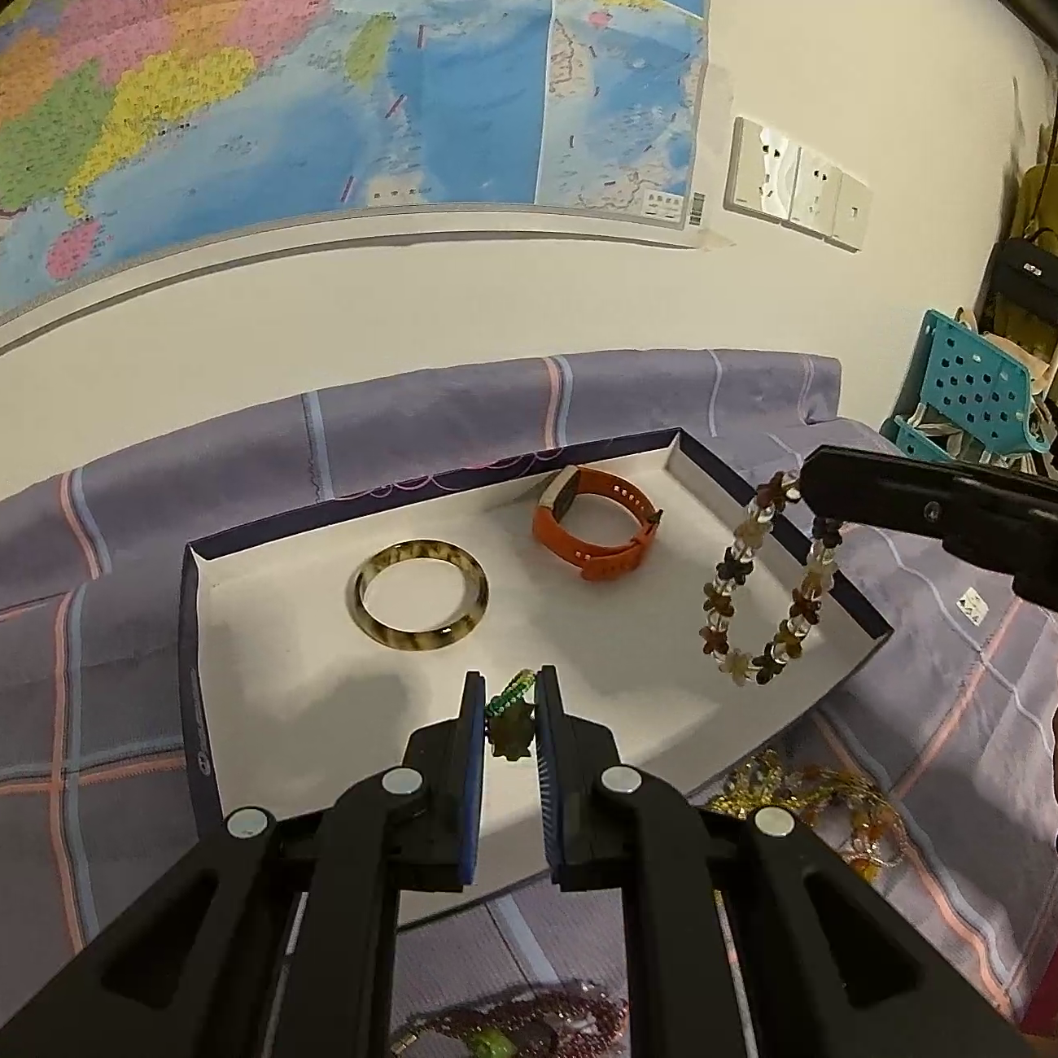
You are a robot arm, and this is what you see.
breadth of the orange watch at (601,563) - 6.3 centimetres
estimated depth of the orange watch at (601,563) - 23.7 centimetres
